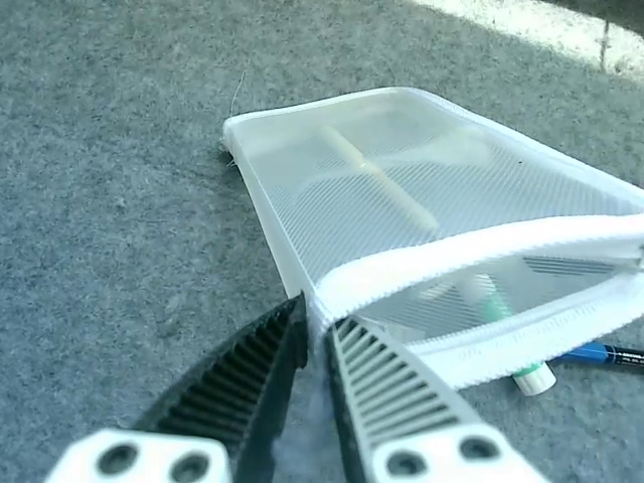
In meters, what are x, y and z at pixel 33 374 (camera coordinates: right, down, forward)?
(-0.172, 0.078, 0.271)

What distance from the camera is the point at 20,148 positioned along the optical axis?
0.984 ft

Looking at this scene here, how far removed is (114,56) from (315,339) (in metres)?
0.285

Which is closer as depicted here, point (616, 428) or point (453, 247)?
point (453, 247)

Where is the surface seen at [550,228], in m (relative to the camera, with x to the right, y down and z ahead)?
(0.069, -0.004, 0.138)

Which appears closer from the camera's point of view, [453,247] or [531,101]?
[453,247]

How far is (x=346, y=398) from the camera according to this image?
0.304ft

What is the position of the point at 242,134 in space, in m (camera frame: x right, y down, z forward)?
(-0.052, -0.071, 0.295)

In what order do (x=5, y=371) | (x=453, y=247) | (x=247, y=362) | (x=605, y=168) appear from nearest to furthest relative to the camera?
1. (x=247, y=362)
2. (x=453, y=247)
3. (x=5, y=371)
4. (x=605, y=168)

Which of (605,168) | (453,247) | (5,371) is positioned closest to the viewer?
(453,247)

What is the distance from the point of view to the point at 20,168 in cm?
29.7

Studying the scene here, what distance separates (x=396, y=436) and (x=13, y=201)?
305mm

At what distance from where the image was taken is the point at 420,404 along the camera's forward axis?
8.8 cm

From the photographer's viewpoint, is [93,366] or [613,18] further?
[613,18]

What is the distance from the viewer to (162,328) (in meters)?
0.278

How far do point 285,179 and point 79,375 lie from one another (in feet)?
0.558

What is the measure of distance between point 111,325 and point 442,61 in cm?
28.2

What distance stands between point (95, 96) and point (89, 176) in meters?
0.058

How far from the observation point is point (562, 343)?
140 millimetres

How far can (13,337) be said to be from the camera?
0.903 ft

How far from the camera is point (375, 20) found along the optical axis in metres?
0.328

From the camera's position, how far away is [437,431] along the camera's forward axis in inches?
3.09

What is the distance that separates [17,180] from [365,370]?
293mm
